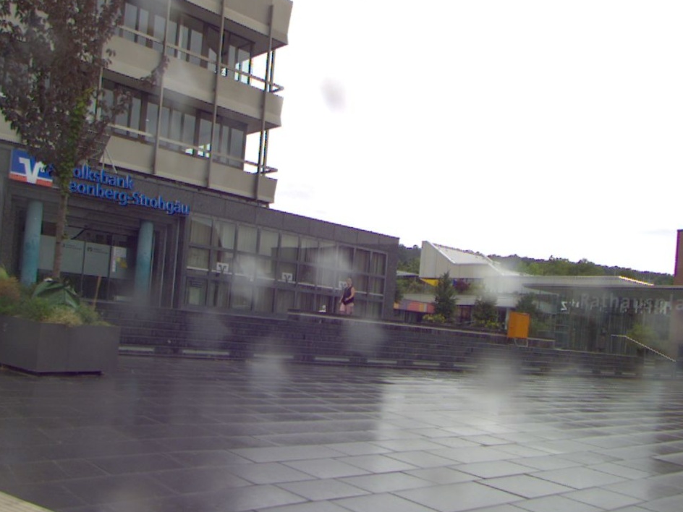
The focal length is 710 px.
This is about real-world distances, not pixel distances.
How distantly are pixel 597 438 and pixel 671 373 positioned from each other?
26866 millimetres

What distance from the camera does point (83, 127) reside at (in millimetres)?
11487

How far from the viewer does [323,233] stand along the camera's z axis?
28307 mm

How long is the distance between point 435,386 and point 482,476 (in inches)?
347

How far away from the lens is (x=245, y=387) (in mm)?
11381

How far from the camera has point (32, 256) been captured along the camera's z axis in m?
20.6

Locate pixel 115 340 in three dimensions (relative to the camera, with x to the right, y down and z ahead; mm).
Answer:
(-3505, 1257, 10794)

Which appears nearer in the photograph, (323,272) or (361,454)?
(361,454)

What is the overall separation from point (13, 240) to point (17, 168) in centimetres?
210

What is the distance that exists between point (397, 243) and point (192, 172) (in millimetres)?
9209

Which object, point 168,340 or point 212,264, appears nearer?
point 168,340

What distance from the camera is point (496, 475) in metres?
7.00

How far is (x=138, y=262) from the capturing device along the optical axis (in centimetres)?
2327

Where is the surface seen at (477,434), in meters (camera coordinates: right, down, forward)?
(1.79, 2.29, 9.40)

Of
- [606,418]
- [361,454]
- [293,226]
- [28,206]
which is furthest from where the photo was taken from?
[293,226]

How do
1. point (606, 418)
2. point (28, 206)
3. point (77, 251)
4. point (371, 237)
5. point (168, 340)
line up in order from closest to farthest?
point (606, 418), point (168, 340), point (28, 206), point (77, 251), point (371, 237)

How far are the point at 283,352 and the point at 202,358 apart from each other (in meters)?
3.11

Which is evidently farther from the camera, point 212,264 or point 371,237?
point 371,237

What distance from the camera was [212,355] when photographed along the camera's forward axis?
16056mm

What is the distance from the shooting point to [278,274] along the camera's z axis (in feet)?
87.4

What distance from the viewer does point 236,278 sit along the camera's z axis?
25540 millimetres

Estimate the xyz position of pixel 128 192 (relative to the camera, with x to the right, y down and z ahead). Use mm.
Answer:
(-6730, -1910, 22395)

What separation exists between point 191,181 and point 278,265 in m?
5.26
